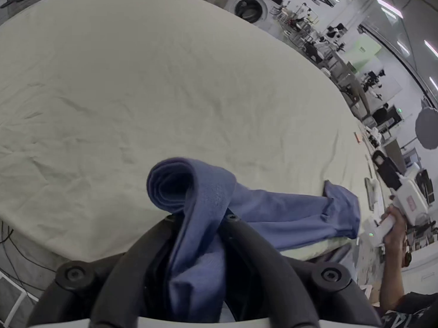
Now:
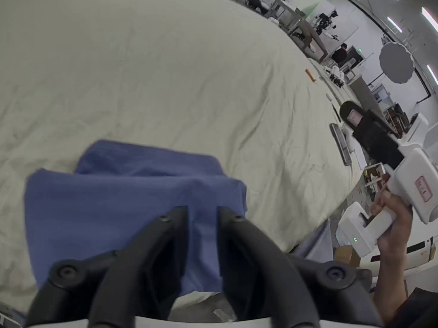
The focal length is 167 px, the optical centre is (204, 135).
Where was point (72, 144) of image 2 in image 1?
[264, 158]
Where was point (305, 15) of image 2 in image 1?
[355, 70]
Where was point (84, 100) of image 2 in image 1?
[264, 133]
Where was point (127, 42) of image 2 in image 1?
[271, 97]
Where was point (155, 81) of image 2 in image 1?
[291, 131]
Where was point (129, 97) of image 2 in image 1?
[283, 139]
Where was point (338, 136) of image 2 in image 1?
[368, 187]
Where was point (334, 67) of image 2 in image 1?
[374, 128]
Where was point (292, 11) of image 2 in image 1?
[344, 64]
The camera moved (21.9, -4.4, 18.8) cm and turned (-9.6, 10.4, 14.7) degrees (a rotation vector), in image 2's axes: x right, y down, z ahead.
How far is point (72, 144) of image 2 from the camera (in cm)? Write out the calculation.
Match in image 1: (264, 158)
Lens distortion: too large to triangulate
Depth ≈ 15.8 cm
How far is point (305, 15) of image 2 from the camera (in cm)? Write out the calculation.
Match in image 1: (355, 70)
Lens distortion: too large to triangulate
Depth ≈ 351.5 cm
